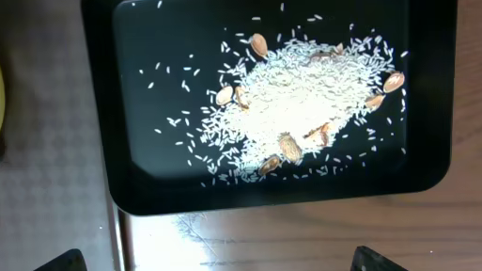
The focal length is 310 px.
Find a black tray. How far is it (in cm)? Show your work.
Position in the image: (141, 34)
Endpoints: (98, 104), (452, 104)
Span in the image = 452 - 98 = 354 px
Physical span ≈ 27.7 cm
Depth = focal length * physical span / span in the image = 310 * 27.7 / 354 = 24.3 cm
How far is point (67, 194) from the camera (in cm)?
28.4
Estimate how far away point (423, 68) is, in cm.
24.9
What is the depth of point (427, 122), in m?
0.252
